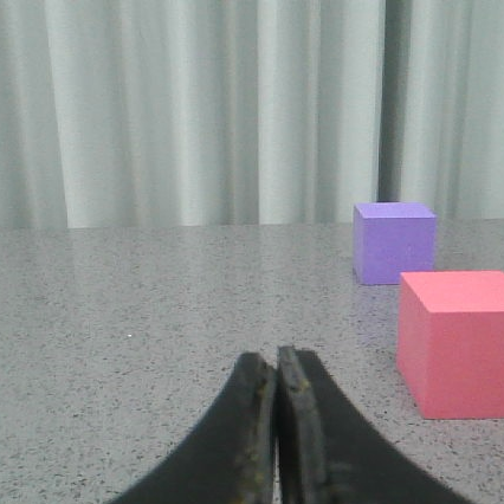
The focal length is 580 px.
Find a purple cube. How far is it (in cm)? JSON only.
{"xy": [393, 233], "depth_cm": 48.4}
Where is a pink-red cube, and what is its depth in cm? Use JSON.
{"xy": [475, 330], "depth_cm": 28.7}
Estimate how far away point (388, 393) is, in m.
0.327
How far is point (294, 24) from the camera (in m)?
0.650
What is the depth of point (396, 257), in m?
0.490
